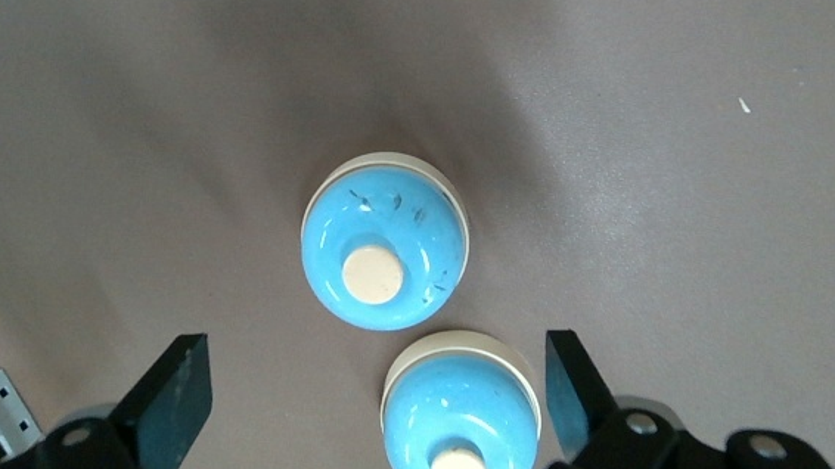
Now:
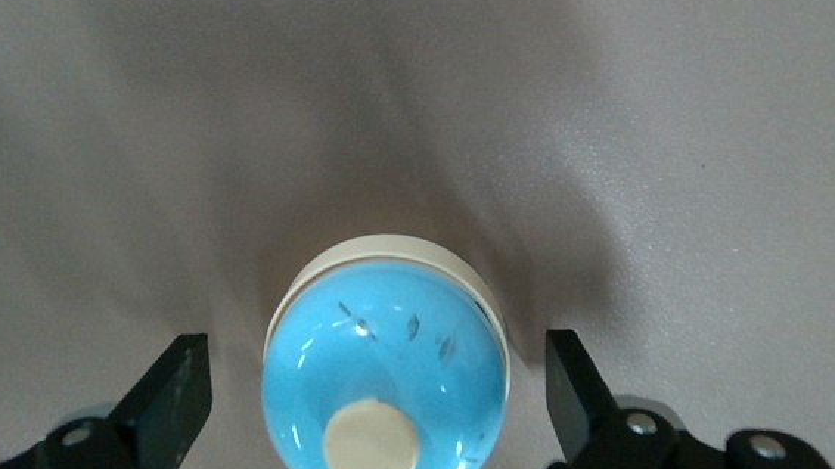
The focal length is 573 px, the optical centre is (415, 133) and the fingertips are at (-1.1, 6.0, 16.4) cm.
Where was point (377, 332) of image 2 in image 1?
[374, 206]
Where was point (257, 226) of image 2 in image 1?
[295, 149]
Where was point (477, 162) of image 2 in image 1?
[449, 100]
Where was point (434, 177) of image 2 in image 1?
[416, 111]
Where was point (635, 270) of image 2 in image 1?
[558, 169]
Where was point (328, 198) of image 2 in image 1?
[343, 128]
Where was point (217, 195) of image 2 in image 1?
[269, 128]
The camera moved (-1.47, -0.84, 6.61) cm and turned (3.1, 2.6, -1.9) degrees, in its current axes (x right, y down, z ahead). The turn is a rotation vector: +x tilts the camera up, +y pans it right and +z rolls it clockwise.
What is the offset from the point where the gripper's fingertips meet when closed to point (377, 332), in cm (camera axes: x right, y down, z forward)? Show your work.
In image 1: (374, 206)
Lens distortion: small
With the camera's turn undone = (374, 206) rotated by (-3.1, -2.6, 1.9) degrees = (344, 236)
Shift in y = 236 - 332 = -96 px
Pixels from centre = 236 - 133 = 103 px
Depth = (focal length × move down - pixels from centre × move ahead) / shift = (573 × (-0.84) - 103 × 6.61) / (-96) = (-481.32 - 680.83) / (-96) = -1162.15 / (-96) = 12.1 cm
Right of the camera = (x - centre x) × depth / focal length = (377 - 415) × 12.1 / 573 = -0.8 cm
Down from the camera = (y - centre y) × depth / focal length = (332 - 133) × 12.1 / 573 = 4.2 cm
Offset = (right, down, depth) - fingertips = (-0.8, 4.2, 12.1) - (-1.1, 6.0, 16.4) = (0.3, -1.8, -4.3) cm
If I closed now, would that point be between the fingertips? no
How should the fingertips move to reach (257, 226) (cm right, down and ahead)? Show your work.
In image 1: (295, 149)
Lens distortion: small
With the camera's turn undone = (295, 149) rotated by (-3.1, -2.6, 1.9) degrees = (266, 176)
Shift in y = 176 - 226 = -50 px
Pixels from centre = 176 - 133 = 43 px
Depth = (focal length × move down - pixels from centre × move ahead) / shift = (573 × (-0.84) - 43 × 6.61) / (-50) = (-481.32 - 284.23) / (-50) = -765.55 / (-50) = 15.3 cm
Right of the camera = (x - centre x) × depth / focal length = (257 - 415) × 15.3 / 573 = -4.2 cm
Down from the camera = (y - centre y) × depth / focal length = (226 - 133) × 15.3 / 573 = 2.5 cm
Offset = (right, down, depth) - fingertips = (-4.2, 2.5, 15.3) - (-1.1, 6.0, 16.4) = (-3.1, -3.5, -1.1) cm
If I closed now, would that point be between the fingertips? no
